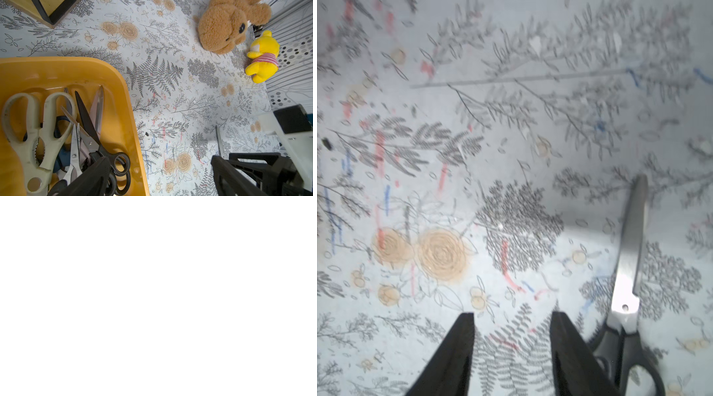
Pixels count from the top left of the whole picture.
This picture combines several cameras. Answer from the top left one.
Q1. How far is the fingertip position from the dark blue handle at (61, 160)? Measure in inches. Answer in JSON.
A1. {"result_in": 6.0}

